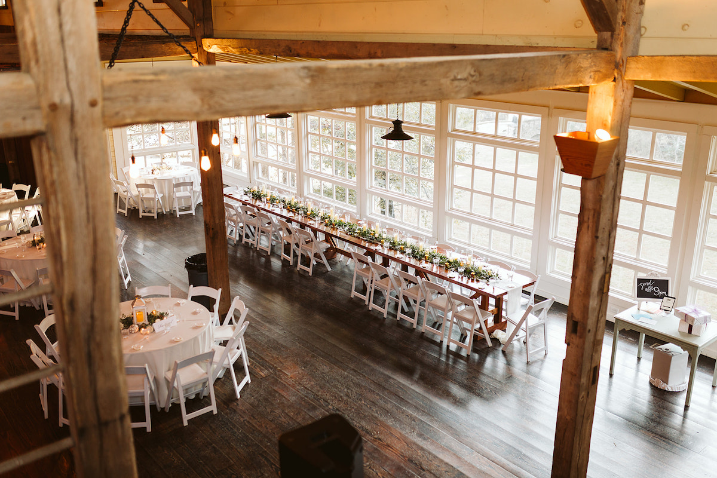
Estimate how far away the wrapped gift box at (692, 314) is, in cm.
607.8
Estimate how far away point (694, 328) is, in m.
6.066
